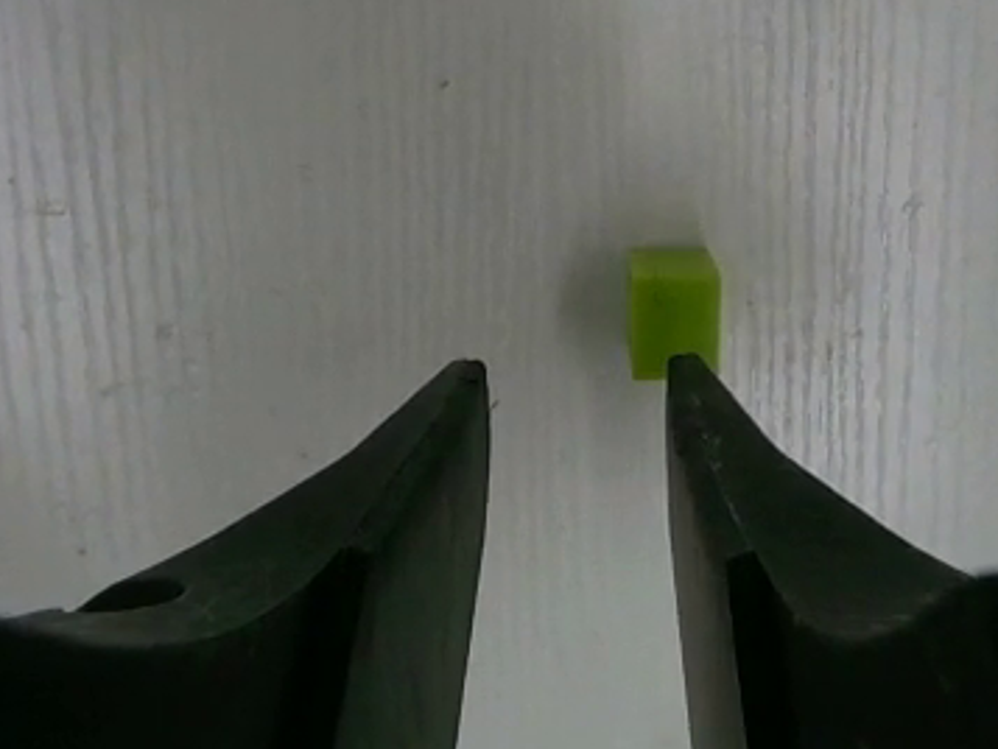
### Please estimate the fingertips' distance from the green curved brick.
0.027 m

